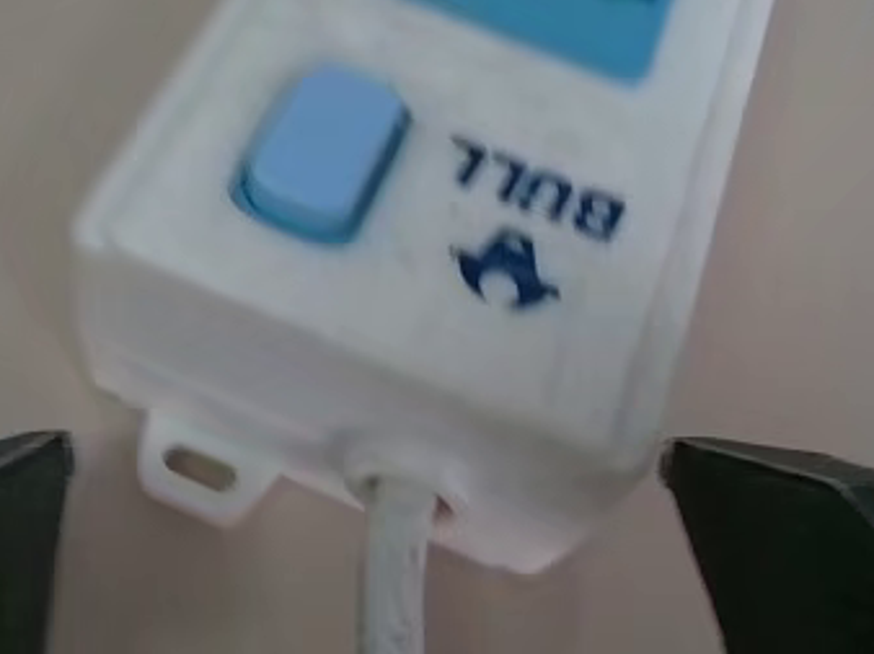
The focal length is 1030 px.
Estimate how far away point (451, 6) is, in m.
0.121
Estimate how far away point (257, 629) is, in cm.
12.2
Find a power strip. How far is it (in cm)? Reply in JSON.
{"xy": [396, 236], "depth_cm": 10.5}
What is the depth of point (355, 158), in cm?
10.6
